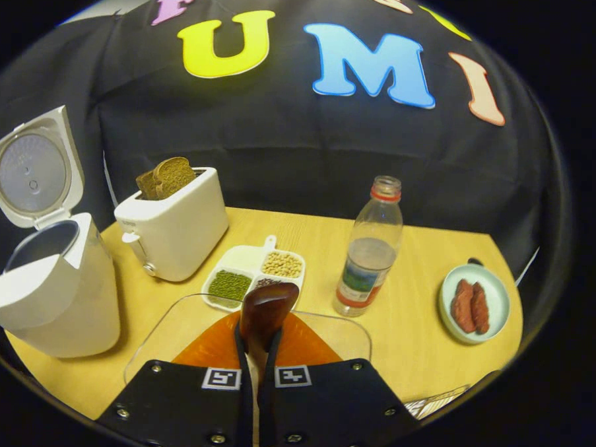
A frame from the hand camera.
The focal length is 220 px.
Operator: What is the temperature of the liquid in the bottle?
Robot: It cannot be determined from the photo.
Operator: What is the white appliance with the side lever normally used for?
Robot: It is normally used for toasting slices of bread.
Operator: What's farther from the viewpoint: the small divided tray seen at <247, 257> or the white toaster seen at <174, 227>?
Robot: That would be the small divided tray.
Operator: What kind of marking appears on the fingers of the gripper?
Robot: Each finger bears a square, black-and-white coded marker.
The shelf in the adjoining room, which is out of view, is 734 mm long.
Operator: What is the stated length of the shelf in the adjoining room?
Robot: 734 mm
